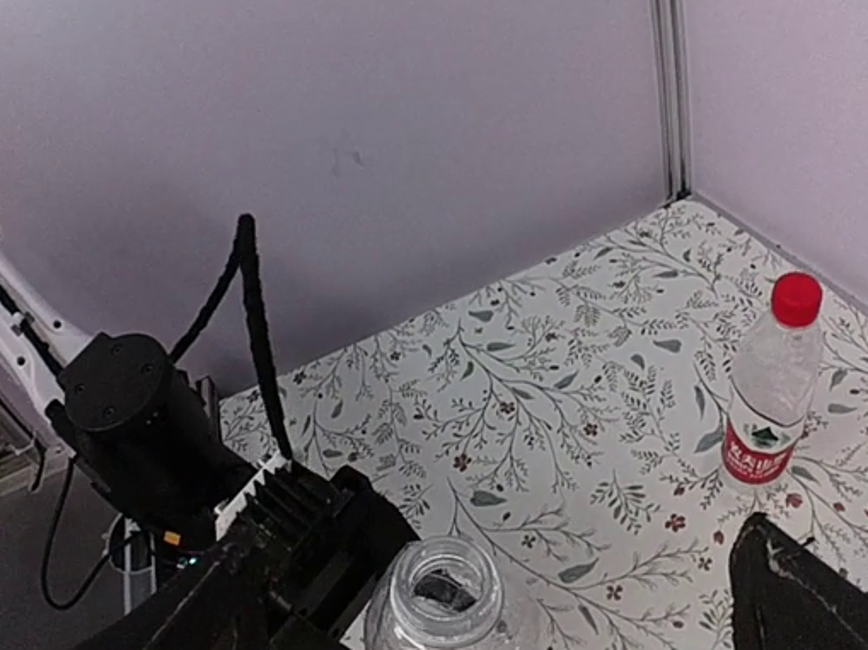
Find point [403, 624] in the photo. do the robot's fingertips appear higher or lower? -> Higher.
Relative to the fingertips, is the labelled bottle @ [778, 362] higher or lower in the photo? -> Higher.
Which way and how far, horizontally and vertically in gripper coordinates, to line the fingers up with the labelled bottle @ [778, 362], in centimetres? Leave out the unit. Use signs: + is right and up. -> +18.3, -11.4
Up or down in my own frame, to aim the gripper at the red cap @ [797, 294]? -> down
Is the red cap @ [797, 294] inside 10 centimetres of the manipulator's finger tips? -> No.
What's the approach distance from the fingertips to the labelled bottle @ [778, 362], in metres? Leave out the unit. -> 0.214
